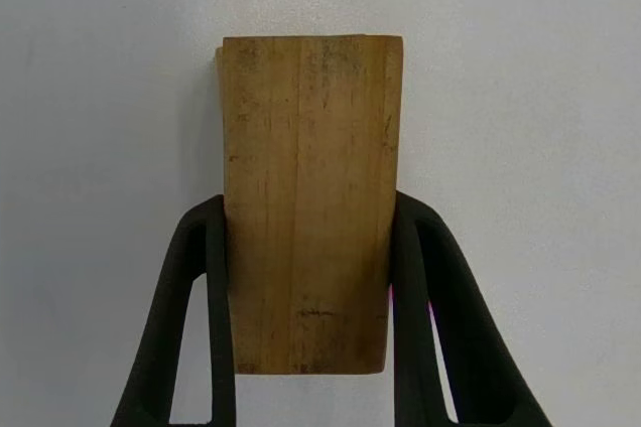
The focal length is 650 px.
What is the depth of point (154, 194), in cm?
18.7
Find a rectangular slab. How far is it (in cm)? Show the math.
Pixel: (309, 202)
Edges: (309, 36), (309, 374)
Size in pixels = 374 - 36 = 338 px
True size: about 6.0 cm
Depth = focal length * true size / size in pixels = 650 * 6.0 / 338 = 11.5 cm
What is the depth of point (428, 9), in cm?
18.6
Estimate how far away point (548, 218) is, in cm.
20.1
